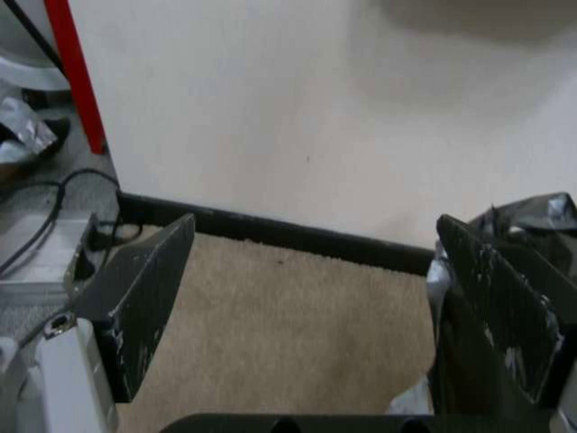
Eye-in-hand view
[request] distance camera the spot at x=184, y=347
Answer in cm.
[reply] 47.1 cm.
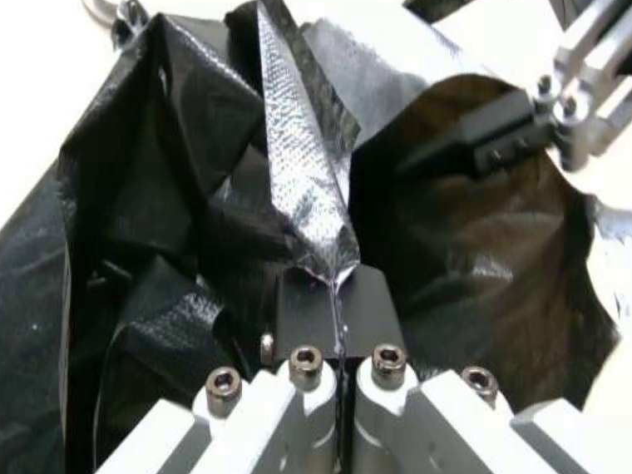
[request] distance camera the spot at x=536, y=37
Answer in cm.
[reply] 45.6 cm.
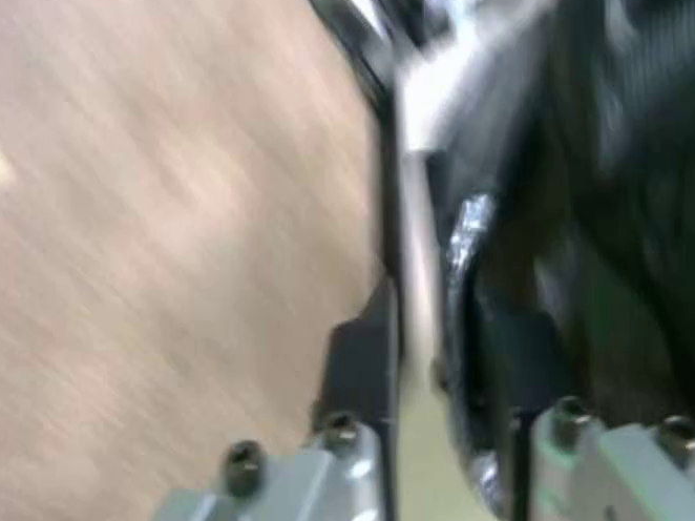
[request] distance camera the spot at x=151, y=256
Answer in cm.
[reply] 41.6 cm.
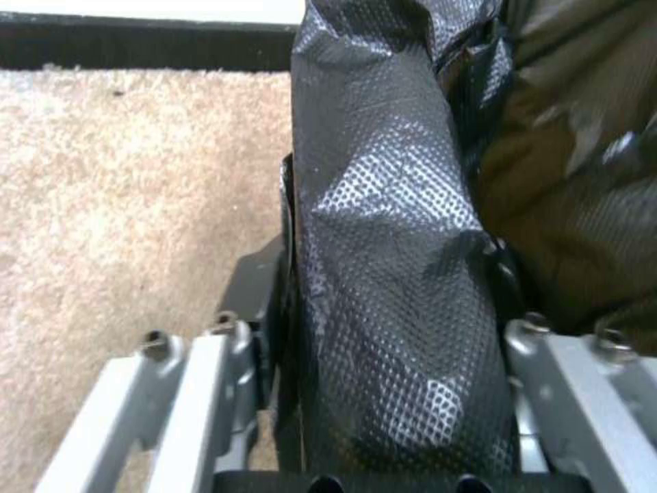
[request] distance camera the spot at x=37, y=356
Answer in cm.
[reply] 28.8 cm.
